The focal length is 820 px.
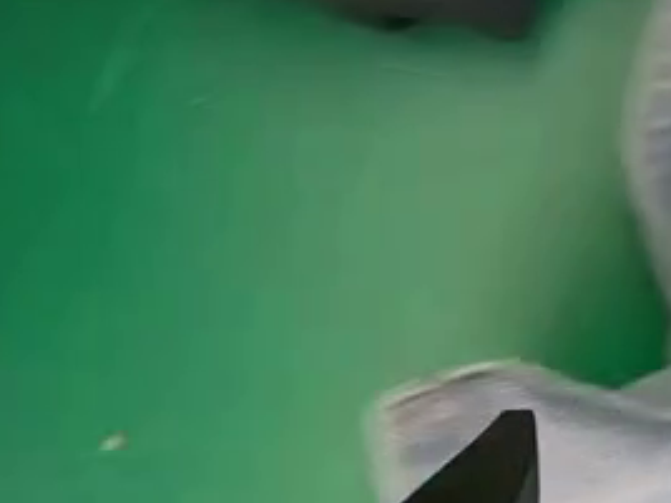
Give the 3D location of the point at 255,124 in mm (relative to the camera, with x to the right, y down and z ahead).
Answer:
(-23, -38, 262)

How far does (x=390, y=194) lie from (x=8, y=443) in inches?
6.33

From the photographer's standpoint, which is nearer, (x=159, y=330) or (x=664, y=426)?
(x=664, y=426)

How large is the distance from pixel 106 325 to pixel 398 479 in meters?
0.11

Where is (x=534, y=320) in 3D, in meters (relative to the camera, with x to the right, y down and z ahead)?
(0.058, 0.020, 0.235)

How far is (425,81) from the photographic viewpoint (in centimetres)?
24.2

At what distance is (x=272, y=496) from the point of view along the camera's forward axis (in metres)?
0.27

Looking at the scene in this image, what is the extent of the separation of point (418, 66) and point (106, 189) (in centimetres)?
10.9

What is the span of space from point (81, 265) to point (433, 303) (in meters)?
0.12

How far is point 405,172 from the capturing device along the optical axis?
0.25 meters

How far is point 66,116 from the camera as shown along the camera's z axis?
28.5 centimetres

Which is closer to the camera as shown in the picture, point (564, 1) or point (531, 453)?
point (531, 453)

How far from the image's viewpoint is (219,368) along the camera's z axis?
27.2 centimetres

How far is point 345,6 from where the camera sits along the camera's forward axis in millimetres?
250

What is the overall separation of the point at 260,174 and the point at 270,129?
0.01m

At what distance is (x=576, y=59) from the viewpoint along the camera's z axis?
0.744 ft

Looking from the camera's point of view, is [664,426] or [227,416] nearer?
[664,426]

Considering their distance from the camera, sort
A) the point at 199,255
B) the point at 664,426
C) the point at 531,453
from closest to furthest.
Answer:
the point at 531,453, the point at 664,426, the point at 199,255

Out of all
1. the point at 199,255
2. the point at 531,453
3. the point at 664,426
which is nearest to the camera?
the point at 531,453

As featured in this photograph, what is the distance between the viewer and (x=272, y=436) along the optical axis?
267 mm

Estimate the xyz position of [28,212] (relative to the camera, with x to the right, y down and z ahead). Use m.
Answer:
(-0.097, -0.012, 0.292)

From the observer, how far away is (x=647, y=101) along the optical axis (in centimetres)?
22.0
